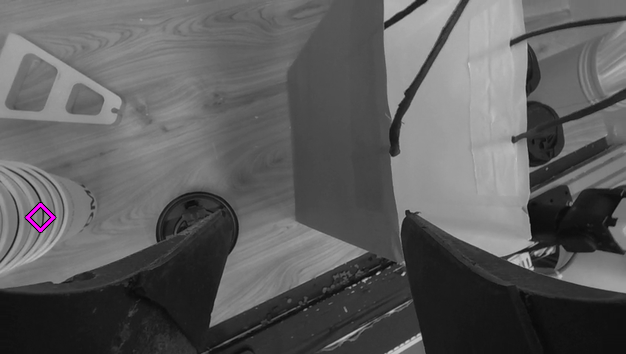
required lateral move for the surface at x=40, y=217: left
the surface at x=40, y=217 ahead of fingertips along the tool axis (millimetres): 44
